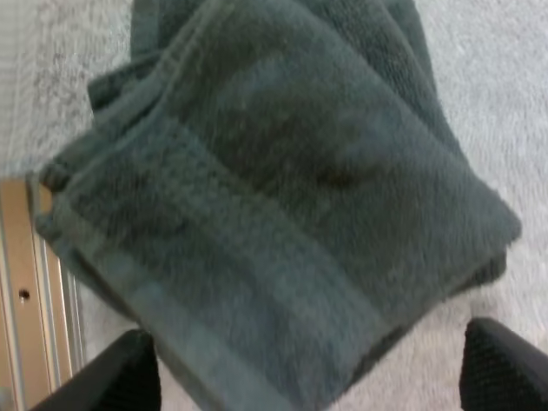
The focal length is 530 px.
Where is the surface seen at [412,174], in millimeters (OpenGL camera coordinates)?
(53, 12, -201)

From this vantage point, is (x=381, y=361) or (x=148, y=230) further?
(x=381, y=361)

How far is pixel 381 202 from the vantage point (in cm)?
20.8

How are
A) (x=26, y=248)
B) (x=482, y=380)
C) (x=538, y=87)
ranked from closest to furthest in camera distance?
(x=482, y=380) < (x=538, y=87) < (x=26, y=248)

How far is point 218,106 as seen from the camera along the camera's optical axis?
0.674 ft

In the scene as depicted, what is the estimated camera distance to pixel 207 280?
0.720ft

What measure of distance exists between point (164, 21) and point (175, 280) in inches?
4.70

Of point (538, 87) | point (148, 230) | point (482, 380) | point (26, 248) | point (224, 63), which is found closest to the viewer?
point (482, 380)

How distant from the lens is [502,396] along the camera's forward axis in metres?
0.080

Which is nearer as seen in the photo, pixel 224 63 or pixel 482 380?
pixel 482 380

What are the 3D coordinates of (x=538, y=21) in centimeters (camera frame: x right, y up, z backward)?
(12.2, 8.5, -24.3)

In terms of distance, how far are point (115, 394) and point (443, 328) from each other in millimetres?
225

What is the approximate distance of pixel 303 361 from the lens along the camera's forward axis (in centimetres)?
21.0

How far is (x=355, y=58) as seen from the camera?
0.200m

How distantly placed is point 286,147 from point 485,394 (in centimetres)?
13.5

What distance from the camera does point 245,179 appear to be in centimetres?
21.5

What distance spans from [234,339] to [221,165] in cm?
7.1

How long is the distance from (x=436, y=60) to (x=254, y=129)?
10.3 centimetres

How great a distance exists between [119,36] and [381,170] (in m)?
0.148

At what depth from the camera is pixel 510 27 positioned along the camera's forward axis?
24.5 centimetres

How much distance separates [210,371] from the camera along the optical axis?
21.2cm

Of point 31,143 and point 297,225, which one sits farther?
point 31,143

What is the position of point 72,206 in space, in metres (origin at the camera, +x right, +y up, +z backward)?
(-0.083, 0.000, -0.222)
